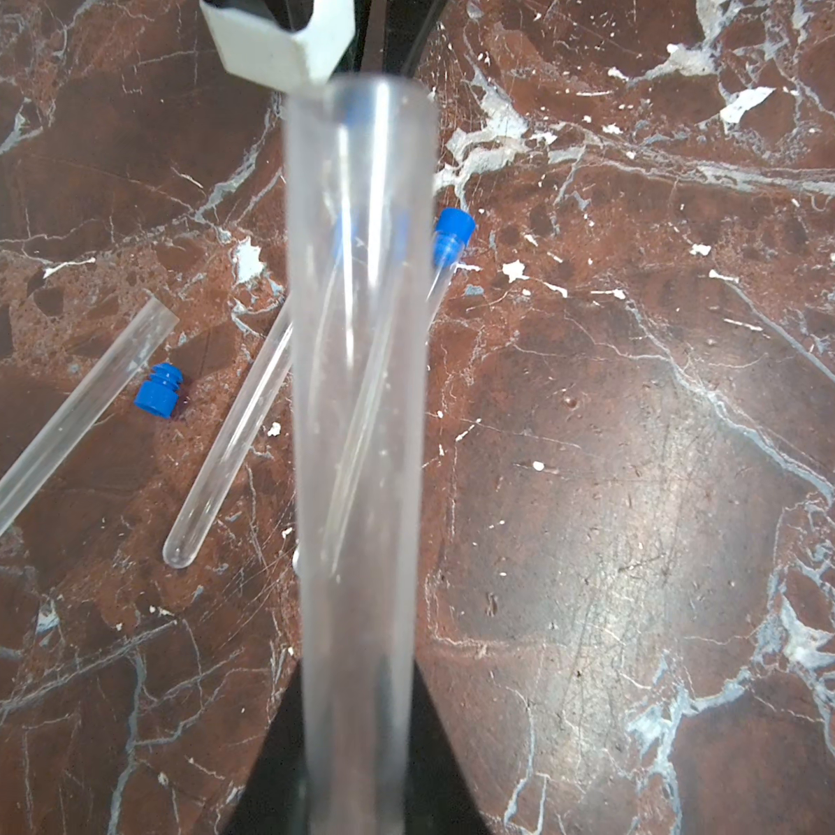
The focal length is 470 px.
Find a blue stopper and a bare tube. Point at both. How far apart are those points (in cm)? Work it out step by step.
Blue stopper: at (156, 400), depth ≈ 20.3 cm
Bare tube: at (268, 370), depth ≈ 20.7 cm
Offset across the image ≈ 4.9 cm
Depth offset = 20.7 − 20.3 = 0.4 cm
Distance = √(offset across the image² + depth offset²) = √(4.9² + 0.4²) = 4.9 cm
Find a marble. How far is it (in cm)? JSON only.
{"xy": [724, 510], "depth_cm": 18.9}
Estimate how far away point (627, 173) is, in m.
0.22
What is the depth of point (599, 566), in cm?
18.9
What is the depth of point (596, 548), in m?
0.19
